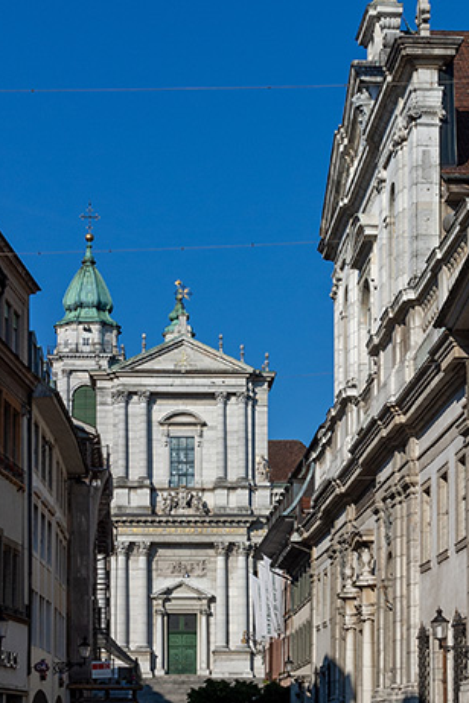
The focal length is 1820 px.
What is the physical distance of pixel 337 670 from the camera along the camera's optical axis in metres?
57.5

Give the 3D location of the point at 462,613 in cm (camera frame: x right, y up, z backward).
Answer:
(441, -508, -3505)

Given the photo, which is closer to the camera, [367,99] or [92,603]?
[367,99]

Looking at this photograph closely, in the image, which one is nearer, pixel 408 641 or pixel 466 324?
pixel 466 324

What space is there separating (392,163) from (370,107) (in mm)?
3967

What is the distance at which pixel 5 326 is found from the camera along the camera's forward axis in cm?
4374

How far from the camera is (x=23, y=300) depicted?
4676 centimetres

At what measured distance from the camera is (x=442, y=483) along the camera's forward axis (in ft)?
125

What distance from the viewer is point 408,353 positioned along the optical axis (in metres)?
41.9

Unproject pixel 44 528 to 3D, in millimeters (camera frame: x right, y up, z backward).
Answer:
(-5455, -5103, -52136)

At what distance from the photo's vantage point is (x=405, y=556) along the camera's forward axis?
42.1 meters

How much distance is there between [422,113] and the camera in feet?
137

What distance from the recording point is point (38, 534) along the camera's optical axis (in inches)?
1976

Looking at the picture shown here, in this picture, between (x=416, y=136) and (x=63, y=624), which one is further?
(x=63, y=624)

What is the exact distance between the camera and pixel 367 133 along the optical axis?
4831cm

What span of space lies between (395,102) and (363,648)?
16.0 meters

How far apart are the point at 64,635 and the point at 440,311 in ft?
95.9

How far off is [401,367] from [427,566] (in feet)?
17.5

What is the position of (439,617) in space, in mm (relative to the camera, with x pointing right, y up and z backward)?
(3940, -5111, -34830)

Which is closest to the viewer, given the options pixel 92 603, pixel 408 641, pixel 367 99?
pixel 408 641

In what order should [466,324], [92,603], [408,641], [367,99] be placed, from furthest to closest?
1. [92,603]
2. [367,99]
3. [408,641]
4. [466,324]

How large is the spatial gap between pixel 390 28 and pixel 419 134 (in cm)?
882

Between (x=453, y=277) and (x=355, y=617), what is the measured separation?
753 inches
